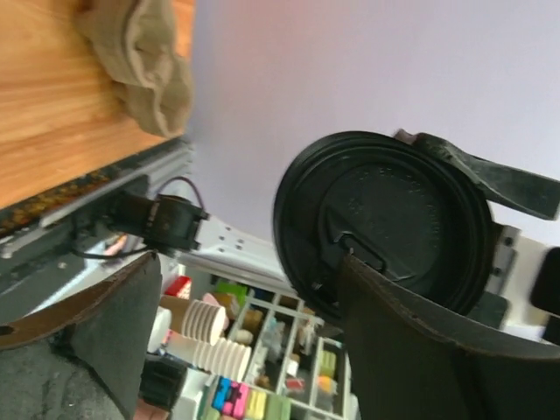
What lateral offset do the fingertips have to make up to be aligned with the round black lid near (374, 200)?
2.4 in right
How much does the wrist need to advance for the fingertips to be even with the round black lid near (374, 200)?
1.5 in
